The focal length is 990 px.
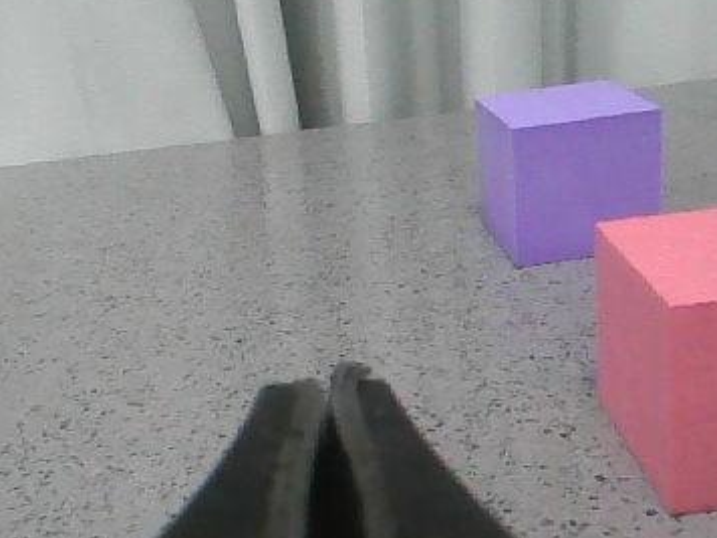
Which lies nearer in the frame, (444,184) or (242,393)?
(242,393)

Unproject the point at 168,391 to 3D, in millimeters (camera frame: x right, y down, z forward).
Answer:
(-66, 42, 341)

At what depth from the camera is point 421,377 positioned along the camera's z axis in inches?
13.12

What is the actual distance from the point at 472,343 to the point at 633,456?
0.08 meters

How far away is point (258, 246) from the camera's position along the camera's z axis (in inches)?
18.26

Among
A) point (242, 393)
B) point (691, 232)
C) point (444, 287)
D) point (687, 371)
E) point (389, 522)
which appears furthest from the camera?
point (444, 287)

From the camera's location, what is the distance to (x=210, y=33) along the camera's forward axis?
64.5 centimetres

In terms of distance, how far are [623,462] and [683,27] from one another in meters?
0.46

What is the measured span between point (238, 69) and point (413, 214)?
233 mm

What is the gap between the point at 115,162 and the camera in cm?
62.9

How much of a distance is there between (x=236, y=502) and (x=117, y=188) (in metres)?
0.51

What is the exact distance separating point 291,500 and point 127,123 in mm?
586

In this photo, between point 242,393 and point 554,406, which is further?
point 242,393

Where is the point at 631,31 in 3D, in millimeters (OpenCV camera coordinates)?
(184, -161, 670)

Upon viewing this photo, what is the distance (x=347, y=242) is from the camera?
45.5 centimetres

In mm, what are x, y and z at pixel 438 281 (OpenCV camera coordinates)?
(33, 5, 406)

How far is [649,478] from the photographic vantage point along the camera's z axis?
270 mm

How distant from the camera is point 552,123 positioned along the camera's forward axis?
388 mm

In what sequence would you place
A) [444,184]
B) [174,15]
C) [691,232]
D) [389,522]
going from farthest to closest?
[174,15], [444,184], [691,232], [389,522]

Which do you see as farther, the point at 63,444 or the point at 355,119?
the point at 355,119

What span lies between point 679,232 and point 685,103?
37.4 centimetres

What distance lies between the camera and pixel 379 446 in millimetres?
100

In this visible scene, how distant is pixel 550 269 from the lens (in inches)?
15.97
